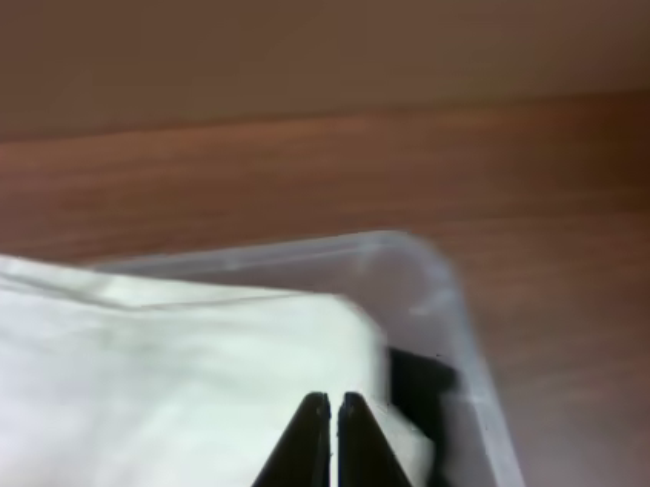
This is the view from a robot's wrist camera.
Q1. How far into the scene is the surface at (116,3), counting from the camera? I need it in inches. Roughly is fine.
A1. About 11 inches

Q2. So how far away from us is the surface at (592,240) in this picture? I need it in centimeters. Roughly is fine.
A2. About 40 centimeters

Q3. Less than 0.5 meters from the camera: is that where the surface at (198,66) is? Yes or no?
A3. Yes

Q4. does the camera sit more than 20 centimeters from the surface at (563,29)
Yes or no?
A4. Yes

